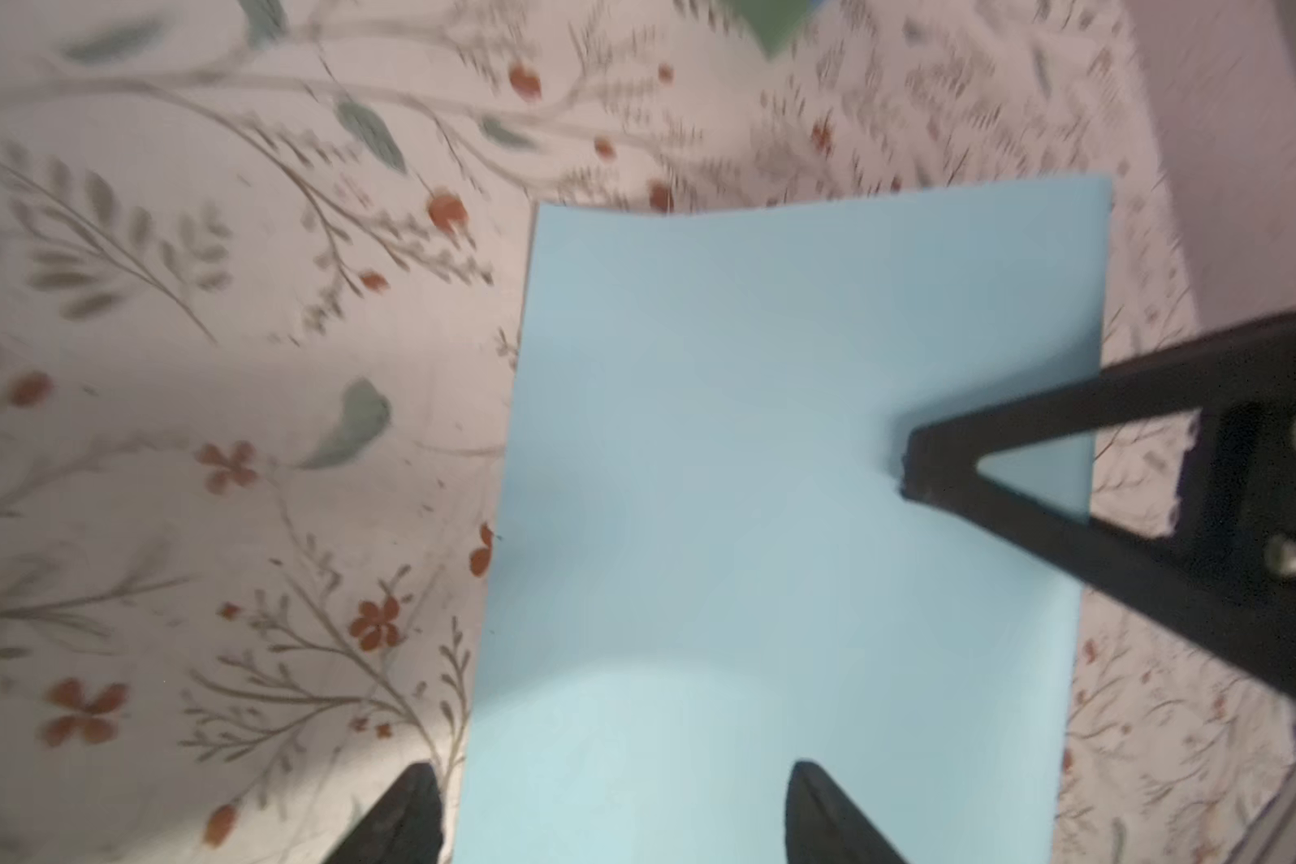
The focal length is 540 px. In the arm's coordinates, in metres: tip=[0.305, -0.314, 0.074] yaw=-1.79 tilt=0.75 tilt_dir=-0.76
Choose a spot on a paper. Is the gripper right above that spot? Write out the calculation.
Paper: at (735, 615)
Spot straight below the gripper: (503, 714)
Gap right in the image ≈ 0.066 m
Gap up in the image ≈ 0.024 m
Image right, in the arm's axes = (cos(yaw), sin(yaw)) = (cos(-1.79), sin(-1.79)) = (-0.217, -0.976)
Image up, in the arm's axes = (-sin(yaw), cos(yaw)) = (0.976, -0.217)
Move = gap right · image right + gap up · image up = 0.066 · (-0.217, -0.976) + 0.024 · (0.976, -0.217) = (0.009, -0.070) m
New position = tip + move = (0.305, -0.314) + (0.009, -0.070) = (0.314, -0.384) m
Length of the move = √(0.009² + (-0.070)²) = 0.071 m
Lined up (within 0.02 m)? 0.071 ≥ 0.02, so no
